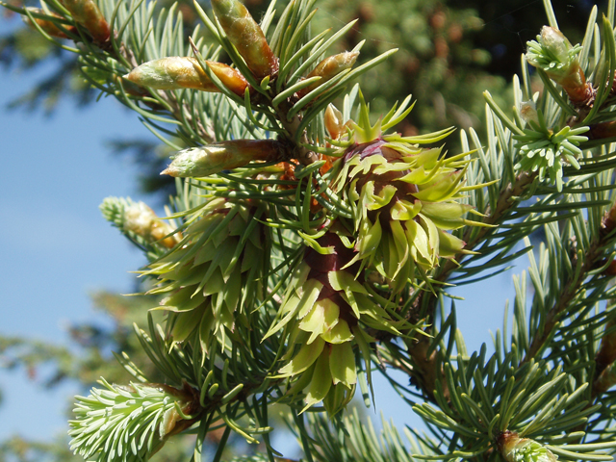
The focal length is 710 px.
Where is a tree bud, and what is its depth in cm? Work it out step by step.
Position in the image: (221, 157)
Endpoints: (161, 172), (279, 146)
Apparent size = sqrt((279 - 161)^2 + (172 - 146)^2) = 121 px
Real size: about 2.3 cm
Distance = focal length * real size / apparent size = 710 * 2.3 / 121 = 13.5 cm
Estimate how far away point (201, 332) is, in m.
0.154
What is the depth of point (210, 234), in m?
0.151
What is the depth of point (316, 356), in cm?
14.1
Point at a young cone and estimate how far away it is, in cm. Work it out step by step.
Position in the image: (401, 201)
Endpoints: (363, 103), (424, 276)
Apparent size = sqrt((424 - 363)^2 + (276 - 103)^2) = 183 px
Real size: about 3.5 cm
Distance = focal length * real size / apparent size = 710 * 3.5 / 183 = 13.6 cm
